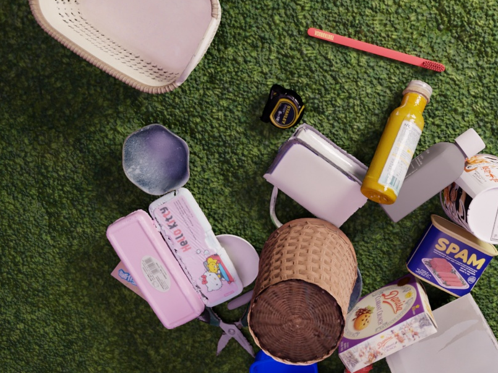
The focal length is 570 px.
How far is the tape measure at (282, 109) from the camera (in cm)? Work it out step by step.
Opposite edges: (291, 89), (276, 127)
Physical size ≈ 6.2 cm
Size in the image = √((291 − 276)² + (127 − 89)²) = 41 px
Depth = focal length × physical size / size in the image = 570 × 6.2 / 41 = 86.2 cm
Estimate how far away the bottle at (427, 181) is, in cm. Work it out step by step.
Opposite edges: (381, 207), (480, 136)
Physical size ≈ 18.2 cm
Size in the image = √((480 − 381)² + (207 − 136)²) = 122 px
Depth = focal length × physical size / size in the image = 570 × 18.2 / 122 = 85.0 cm
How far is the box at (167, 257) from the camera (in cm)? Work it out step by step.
Opposite edges: (138, 209), (198, 316)
Physical size ≈ 19.6 cm
Size in the image = √((198 − 138)² + (316 − 209)²) = 123 px
Depth = focal length × physical size / size in the image = 570 × 19.6 / 123 = 90.8 cm
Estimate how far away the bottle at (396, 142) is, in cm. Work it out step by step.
Opposite edges: (423, 82), (375, 202)
Physical size ≈ 18.8 cm
Size in the image = √((423 − 375)² + (202 − 82)²) = 129 px
Depth = focal length × physical size / size in the image = 570 × 18.8 / 129 = 83.1 cm
